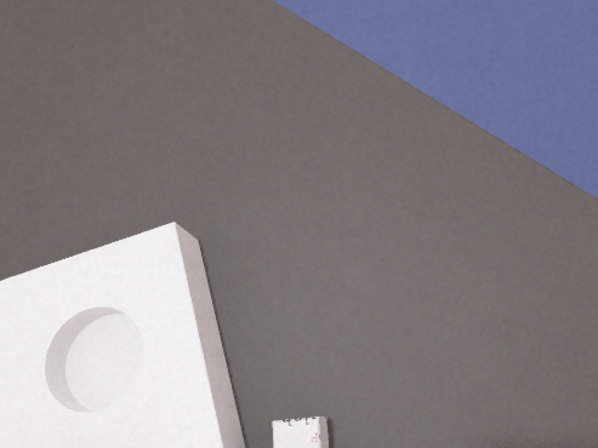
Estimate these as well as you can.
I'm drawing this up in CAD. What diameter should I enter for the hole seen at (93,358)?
2 inches.

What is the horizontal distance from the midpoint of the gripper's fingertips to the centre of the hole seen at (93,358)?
5 inches.

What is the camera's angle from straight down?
23°.

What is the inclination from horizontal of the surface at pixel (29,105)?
0°.

